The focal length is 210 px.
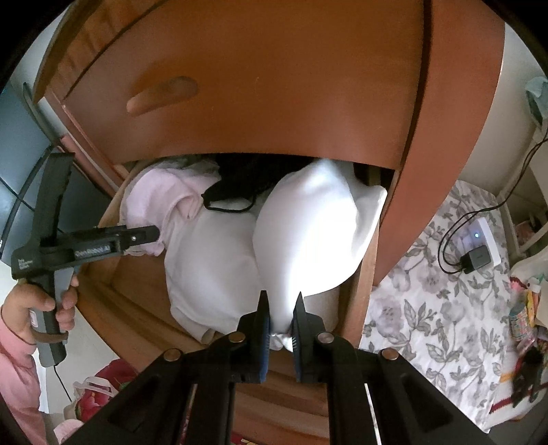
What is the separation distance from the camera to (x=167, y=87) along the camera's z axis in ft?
0.383

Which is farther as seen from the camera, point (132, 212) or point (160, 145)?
point (132, 212)

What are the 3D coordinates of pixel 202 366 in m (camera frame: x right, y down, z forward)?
(-0.027, 0.045, 0.063)

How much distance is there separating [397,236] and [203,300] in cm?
20.4

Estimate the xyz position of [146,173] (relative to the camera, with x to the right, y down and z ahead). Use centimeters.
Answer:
(-15.7, -8.2, 21.2)

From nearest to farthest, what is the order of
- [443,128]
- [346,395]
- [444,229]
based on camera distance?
[346,395] < [443,128] < [444,229]

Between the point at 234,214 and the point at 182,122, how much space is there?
0.104 m

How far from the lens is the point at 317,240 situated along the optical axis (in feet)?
0.437

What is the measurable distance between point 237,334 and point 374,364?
5.7 centimetres

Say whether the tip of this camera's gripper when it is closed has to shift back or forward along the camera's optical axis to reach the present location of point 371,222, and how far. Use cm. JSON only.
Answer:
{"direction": "forward", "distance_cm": 2.1}

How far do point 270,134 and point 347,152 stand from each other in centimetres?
5.9

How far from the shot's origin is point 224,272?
18.3 centimetres

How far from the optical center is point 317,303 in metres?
0.156

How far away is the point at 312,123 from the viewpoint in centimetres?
12.5

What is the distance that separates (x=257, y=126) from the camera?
0.140 metres

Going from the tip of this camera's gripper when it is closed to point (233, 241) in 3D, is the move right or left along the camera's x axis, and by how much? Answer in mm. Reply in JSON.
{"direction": "left", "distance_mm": 41}

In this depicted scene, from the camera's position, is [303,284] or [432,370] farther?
[432,370]

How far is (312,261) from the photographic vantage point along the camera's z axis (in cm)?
12.8

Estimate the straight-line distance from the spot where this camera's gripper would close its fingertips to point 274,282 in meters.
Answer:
0.018

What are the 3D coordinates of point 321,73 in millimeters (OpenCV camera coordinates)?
(25, -94, 90)

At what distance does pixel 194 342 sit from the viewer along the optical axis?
18.4cm

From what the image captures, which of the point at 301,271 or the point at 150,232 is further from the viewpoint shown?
the point at 150,232

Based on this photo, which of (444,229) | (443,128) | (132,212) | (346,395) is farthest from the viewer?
(444,229)

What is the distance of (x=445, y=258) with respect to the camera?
332 mm

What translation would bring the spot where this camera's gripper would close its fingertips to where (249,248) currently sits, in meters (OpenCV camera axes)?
(-0.025, -0.030, 0.057)

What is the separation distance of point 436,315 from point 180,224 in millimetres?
439

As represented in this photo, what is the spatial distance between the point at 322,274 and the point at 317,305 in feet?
0.126
